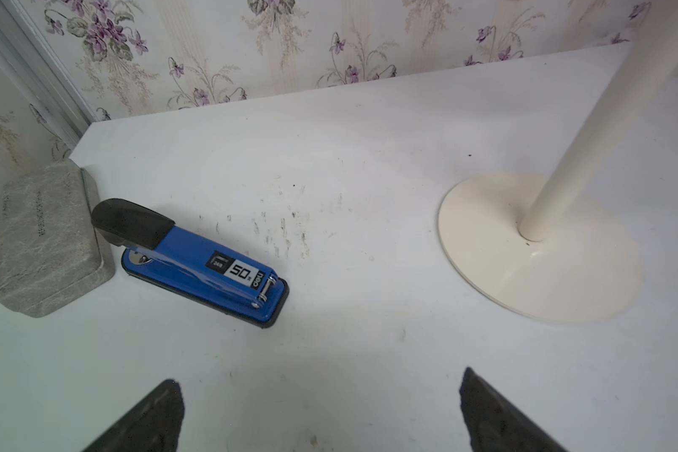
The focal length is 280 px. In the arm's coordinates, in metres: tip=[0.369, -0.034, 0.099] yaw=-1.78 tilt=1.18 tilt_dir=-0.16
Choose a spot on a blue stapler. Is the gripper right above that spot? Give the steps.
Blue stapler: at (203, 270)
Where the gripper would land: (342, 433)
Offset right in the picture ≈ -0.086 m
Offset up in the picture ≈ 0.081 m
Picture right, in the arm's axes = (cos(yaw), sin(yaw)) = (cos(-1.78), sin(-1.78)) = (-0.208, -0.978)
Picture up, in the arm's axes = (-sin(yaw), cos(yaw)) = (0.978, -0.208)
Move = offset right × picture right + offset up × picture up = -0.086 × (-0.208, -0.978) + 0.081 × (0.978, -0.208) = (0.097, 0.067) m
Goal = tip + move = (0.369, -0.034) + (0.097, 0.067) = (0.466, 0.033) m
Length of the move = √(0.097² + 0.067²) = 0.118 m
Lined up (within 0.02 m)? 0.118 ≥ 0.02, so no
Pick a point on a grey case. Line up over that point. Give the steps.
Grey case: at (44, 236)
Where the gripper would land: (342, 433)
Offset right in the picture ≈ -0.241 m
Offset up in the picture ≈ 0.129 m
Picture right, in the arm's axes = (cos(yaw), sin(yaw)) = (cos(-1.78), sin(-1.78)) = (-0.208, -0.978)
Picture up, in the arm's axes = (-sin(yaw), cos(yaw)) = (0.978, -0.208)
Move = offset right × picture right + offset up × picture up = -0.241 × (-0.208, -0.978) + 0.129 × (0.978, -0.208) = (0.176, 0.209) m
Goal = tip + move = (0.369, -0.034) + (0.176, 0.209) = (0.545, 0.175) m
Length of the move = √(0.176² + 0.209²) = 0.273 m
Lined up already (within 0.02 m)? 0.273 ≥ 0.02, so no
